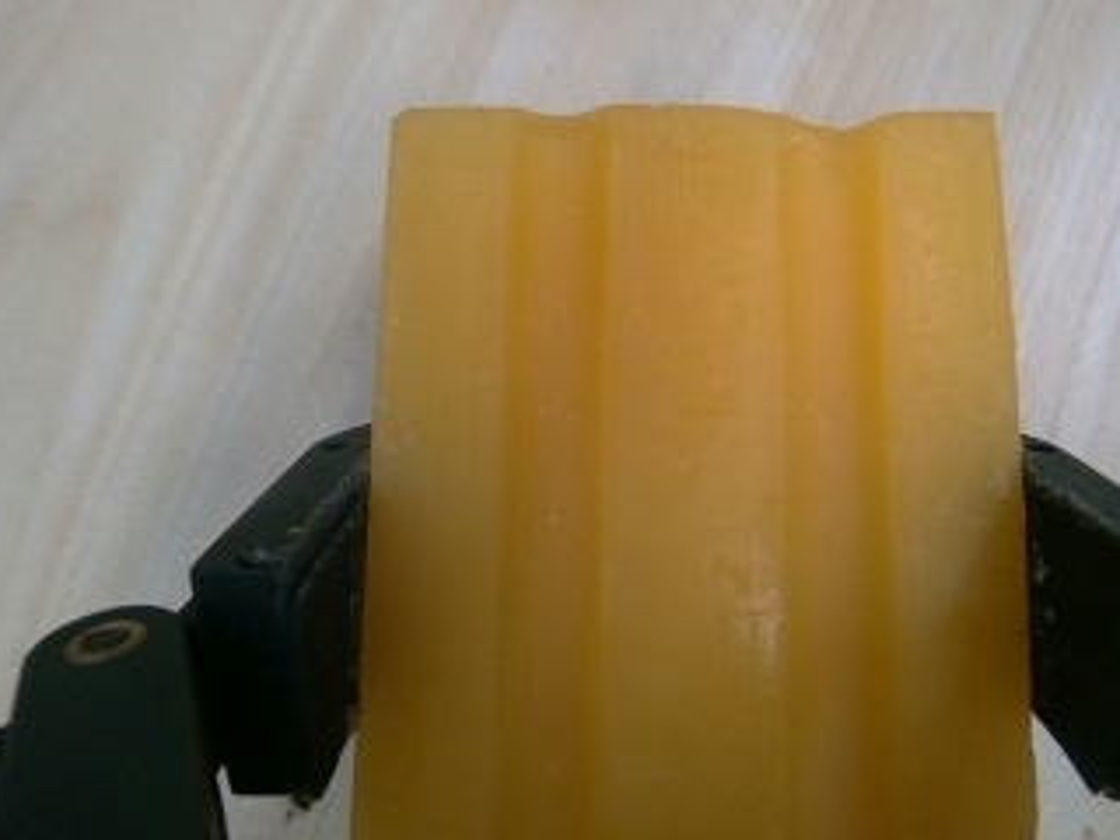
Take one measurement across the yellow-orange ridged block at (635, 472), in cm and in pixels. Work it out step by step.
True span ≈ 6.9 cm
Opposite edges: (372, 472), (1020, 472)
Apparent span = 1020 - 372 = 648 px
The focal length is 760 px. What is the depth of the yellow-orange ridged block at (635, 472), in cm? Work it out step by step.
Depth = focal length · true span / apparent span = 760 · 6.9 / 648 = 8.1 cm
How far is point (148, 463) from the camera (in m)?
0.123
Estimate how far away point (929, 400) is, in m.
0.080
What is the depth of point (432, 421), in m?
0.081
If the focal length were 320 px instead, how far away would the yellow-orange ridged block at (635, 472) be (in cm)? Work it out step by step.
Depth = focal length · true span / apparent span = 320 · 6.9 / 648 = 3.4 cm
